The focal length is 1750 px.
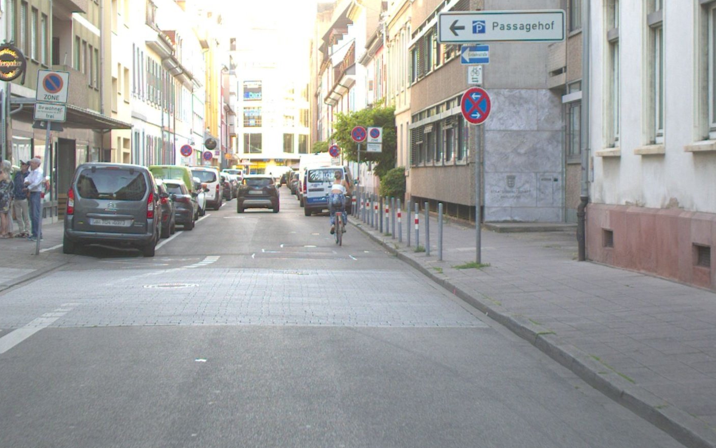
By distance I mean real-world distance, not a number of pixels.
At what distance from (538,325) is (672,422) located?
20.2 ft

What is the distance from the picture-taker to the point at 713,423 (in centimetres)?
1062

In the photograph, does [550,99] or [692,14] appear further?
[550,99]

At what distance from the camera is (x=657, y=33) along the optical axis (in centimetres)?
2432

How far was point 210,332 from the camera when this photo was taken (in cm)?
1699

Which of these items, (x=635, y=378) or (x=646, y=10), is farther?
(x=646, y=10)

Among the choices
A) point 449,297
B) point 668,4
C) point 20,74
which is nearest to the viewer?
point 449,297

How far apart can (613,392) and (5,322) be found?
7.92 meters

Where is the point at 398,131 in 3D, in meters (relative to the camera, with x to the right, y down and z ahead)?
(1.54, -3.49, 66.31)

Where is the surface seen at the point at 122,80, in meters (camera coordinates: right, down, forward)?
(-8.57, -5.17, 63.47)

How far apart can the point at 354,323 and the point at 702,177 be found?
569 centimetres

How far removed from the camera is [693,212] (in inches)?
870

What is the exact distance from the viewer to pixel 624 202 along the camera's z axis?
27.0m

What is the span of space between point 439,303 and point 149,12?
58662mm

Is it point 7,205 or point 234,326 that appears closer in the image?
point 234,326

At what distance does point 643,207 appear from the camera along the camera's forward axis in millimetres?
25213

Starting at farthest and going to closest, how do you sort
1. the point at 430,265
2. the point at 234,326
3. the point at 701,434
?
1. the point at 430,265
2. the point at 234,326
3. the point at 701,434

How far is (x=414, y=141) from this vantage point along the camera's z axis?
249ft

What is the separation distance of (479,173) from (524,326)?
98.7 ft

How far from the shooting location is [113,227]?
110 feet

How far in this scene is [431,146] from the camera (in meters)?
63.4

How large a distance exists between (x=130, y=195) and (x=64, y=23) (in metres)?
16.6

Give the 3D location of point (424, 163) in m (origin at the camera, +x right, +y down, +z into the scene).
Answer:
(2.64, -2.41, 69.86)
